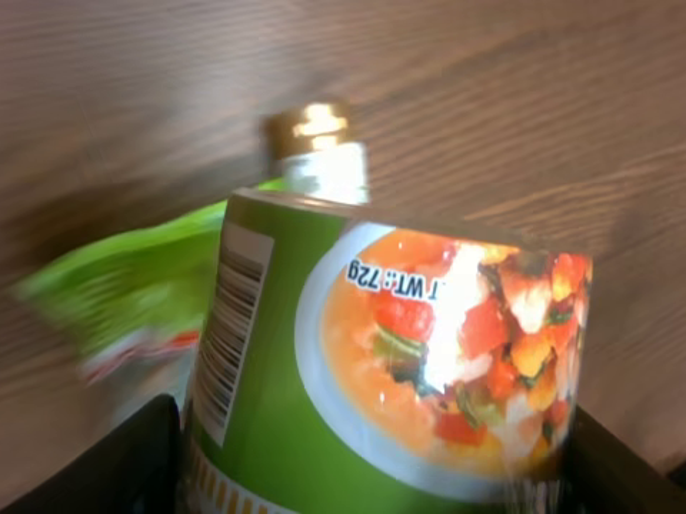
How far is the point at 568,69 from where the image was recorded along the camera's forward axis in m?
0.346

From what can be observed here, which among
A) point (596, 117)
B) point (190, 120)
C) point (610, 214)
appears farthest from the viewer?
point (610, 214)

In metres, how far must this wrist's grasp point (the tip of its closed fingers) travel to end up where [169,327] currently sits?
0.201

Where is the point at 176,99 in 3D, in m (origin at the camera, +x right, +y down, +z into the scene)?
(-0.093, -0.089, 0.262)

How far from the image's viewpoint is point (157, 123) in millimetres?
261

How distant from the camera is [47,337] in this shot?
267 mm

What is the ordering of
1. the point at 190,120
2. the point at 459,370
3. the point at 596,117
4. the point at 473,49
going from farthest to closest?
the point at 596,117, the point at 473,49, the point at 190,120, the point at 459,370

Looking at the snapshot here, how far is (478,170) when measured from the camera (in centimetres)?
33.9

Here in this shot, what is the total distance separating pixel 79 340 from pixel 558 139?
1.186ft

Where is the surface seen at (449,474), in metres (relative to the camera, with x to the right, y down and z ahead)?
(0.014, 0.029, 0.062)

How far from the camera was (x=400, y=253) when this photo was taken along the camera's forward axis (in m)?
0.062

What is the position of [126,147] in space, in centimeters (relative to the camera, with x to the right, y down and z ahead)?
(-12.0, -6.1, 25.9)

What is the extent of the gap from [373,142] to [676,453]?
507 millimetres

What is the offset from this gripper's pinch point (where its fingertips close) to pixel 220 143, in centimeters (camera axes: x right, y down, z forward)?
(-7.3, -10.1, 18.0)

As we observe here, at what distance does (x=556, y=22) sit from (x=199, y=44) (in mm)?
253

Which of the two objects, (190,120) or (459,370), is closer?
(459,370)

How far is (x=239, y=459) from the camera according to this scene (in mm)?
66

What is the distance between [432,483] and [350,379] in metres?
0.018

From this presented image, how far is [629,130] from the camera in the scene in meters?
0.381

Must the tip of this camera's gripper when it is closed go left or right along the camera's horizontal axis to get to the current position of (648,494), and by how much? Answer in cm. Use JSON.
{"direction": "right", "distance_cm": 3.8}

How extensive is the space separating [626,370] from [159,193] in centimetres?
45.0

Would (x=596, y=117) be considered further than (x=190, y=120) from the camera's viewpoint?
Yes

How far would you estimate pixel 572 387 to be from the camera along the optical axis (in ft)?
0.235

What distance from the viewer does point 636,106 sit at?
1.237 ft

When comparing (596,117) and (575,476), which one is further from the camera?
(596,117)

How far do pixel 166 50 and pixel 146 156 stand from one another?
0.059 metres

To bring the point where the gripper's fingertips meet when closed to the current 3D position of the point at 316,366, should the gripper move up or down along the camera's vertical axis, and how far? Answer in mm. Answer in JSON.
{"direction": "up", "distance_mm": 19}
